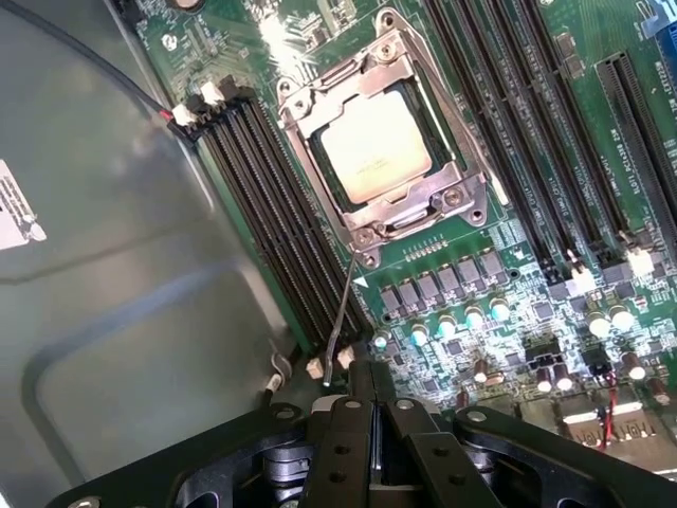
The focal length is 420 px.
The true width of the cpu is 1.7 inches.
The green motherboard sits 7.6 inches from the camera.
